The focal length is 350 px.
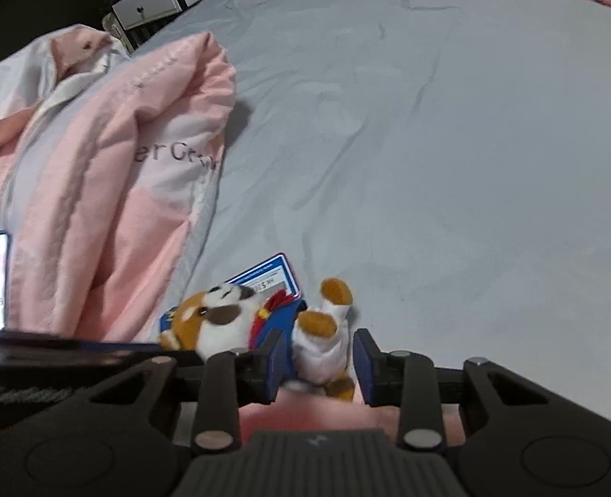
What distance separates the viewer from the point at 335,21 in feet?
1.769

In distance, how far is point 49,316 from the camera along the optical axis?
0.220 m

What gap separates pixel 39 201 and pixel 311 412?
251 mm

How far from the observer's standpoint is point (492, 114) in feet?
1.013

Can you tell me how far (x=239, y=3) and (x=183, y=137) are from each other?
733mm

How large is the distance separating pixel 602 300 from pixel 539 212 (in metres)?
0.087

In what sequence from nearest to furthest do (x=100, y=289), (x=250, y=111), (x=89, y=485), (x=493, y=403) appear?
(x=89, y=485) → (x=493, y=403) → (x=100, y=289) → (x=250, y=111)

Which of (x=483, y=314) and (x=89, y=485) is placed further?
(x=483, y=314)

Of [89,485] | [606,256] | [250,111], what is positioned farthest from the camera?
[250,111]

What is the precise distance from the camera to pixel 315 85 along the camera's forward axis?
417mm

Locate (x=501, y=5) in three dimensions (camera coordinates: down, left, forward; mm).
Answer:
(-448, -354, 463)

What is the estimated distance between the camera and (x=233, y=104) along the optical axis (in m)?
0.366

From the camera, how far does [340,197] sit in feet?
0.985

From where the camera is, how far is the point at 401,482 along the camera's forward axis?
43 mm

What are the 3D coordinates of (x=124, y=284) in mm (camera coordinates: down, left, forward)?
(30, 155, 276)

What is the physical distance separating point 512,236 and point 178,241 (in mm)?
273

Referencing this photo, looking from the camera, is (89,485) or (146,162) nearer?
(89,485)

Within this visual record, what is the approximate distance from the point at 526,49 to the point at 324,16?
0.370 metres

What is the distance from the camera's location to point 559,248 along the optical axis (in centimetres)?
21.5

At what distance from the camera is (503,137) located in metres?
0.288

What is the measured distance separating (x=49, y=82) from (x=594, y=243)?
21.36 inches

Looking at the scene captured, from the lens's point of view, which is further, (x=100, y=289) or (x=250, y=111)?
(x=250, y=111)

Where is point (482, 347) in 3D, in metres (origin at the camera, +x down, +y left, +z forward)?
(0.063, -0.112, 0.199)
